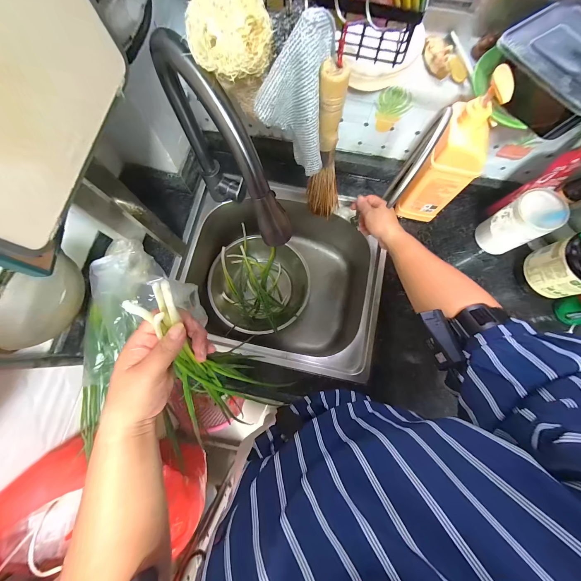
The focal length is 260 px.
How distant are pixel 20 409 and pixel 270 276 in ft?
1.894

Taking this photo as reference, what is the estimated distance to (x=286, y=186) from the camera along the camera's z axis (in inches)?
24.87

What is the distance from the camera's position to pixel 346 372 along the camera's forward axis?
526mm

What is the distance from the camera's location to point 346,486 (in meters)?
0.194

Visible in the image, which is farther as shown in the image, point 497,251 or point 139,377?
point 497,251

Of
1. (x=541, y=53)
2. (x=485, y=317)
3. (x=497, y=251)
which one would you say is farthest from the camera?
(x=497, y=251)

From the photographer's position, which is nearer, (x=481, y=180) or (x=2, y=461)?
(x=2, y=461)

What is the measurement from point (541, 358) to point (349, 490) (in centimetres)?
19.9

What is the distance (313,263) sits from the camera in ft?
2.510

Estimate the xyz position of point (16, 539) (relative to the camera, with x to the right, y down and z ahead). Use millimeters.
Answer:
(-482, 439, 455)

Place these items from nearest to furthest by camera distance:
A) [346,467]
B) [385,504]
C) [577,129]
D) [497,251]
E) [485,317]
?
[385,504] < [346,467] < [485,317] < [577,129] < [497,251]

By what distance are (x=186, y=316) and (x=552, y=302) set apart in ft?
2.367

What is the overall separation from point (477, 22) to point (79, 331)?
35.39 inches

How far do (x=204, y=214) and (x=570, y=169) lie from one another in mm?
730

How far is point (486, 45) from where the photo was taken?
1.341ft

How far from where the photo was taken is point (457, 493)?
0.167 m

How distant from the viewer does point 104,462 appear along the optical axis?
0.250 m

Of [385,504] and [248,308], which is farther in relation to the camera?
[248,308]

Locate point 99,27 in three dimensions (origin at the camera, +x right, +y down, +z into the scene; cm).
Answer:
(-18.2, -25.0, 24.6)

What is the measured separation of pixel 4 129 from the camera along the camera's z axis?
0.647ft

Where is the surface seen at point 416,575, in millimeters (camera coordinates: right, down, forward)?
(66, 149, 135)

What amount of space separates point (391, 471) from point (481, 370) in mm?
134

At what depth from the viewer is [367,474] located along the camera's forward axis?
0.646 ft
